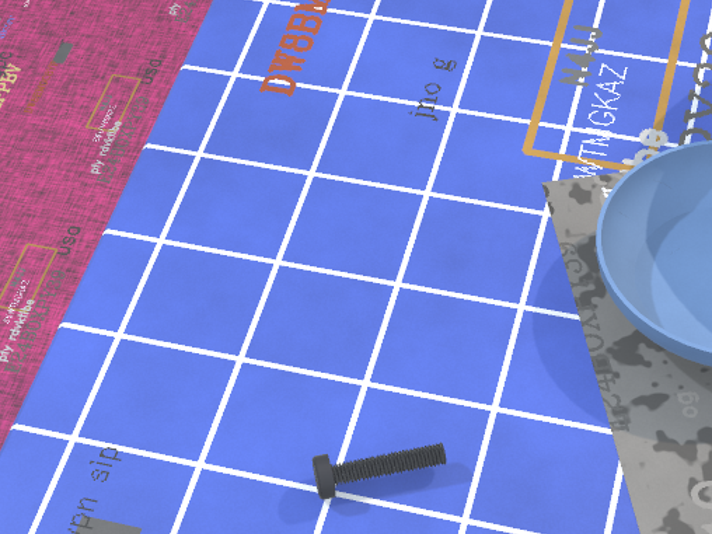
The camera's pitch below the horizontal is 50°.
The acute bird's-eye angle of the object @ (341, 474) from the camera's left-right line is 12°.
